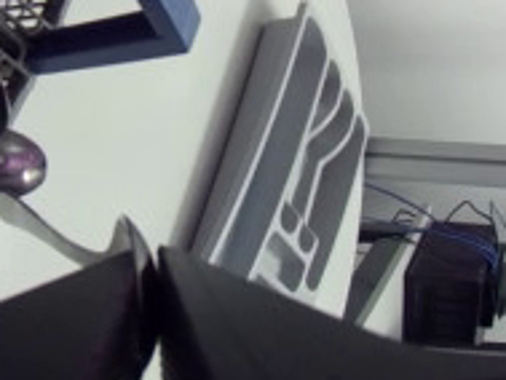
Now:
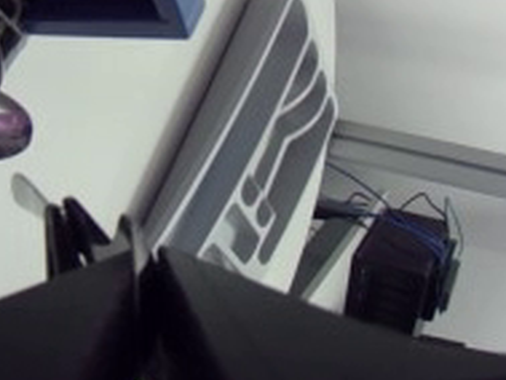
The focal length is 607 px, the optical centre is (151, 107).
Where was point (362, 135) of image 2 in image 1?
[396, 149]
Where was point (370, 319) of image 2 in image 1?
[429, 334]
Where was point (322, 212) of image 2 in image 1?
[369, 234]
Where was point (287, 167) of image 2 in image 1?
[325, 190]
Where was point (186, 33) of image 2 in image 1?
[183, 47]
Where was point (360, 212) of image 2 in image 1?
[406, 229]
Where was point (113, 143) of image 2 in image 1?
[143, 184]
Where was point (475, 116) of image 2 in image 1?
out of view
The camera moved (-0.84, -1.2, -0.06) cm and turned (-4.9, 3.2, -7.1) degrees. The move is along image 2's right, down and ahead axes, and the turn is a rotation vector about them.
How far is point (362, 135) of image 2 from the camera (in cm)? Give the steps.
Same point in image 1: (396, 149)
Lens distortion: too large to triangulate
Estimated depth ~ 103.9 cm
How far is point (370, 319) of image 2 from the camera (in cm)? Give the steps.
Same point in image 1: (429, 334)
Lens distortion: too large to triangulate
Estimated depth ~ 140.9 cm
